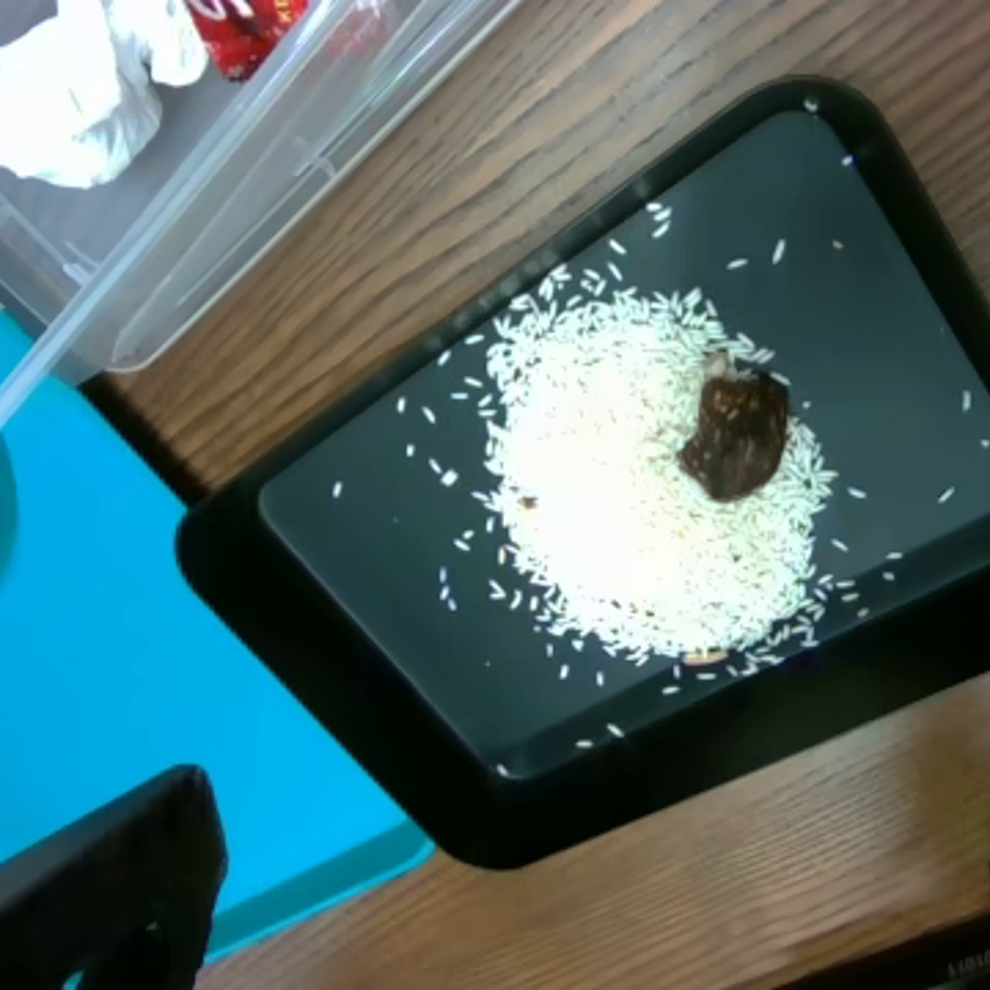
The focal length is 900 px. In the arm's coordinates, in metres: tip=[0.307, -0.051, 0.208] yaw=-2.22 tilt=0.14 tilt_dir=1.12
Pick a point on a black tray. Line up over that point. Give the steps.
Black tray: pixel (424, 677)
Spot straight below the gripper: (699, 308)
Error right in the image ≈ -0.105 m
Error up in the image ≈ -0.160 m
Image right, in the arm's axes = (cos(yaw), sin(yaw)) = (cos(-2.22), sin(-2.22)) = (-0.605, -0.797)
Image up, in the arm's axes = (-sin(yaw), cos(yaw)) = (0.797, -0.605)
Move = error right × image right + error up × image up = -0.105 × (-0.605, -0.797) + (-0.160) × (0.797, -0.605) = (-0.064, 0.180) m
Goal = tip + move = (0.307, -0.051) + (-0.064, 0.180) = (0.243, 0.129) m
Length of the move = √((-0.064)² + 0.180²) = 0.191 m
Lined up to begin with (within 0.02 m)? 0.191 ≥ 0.02, so no
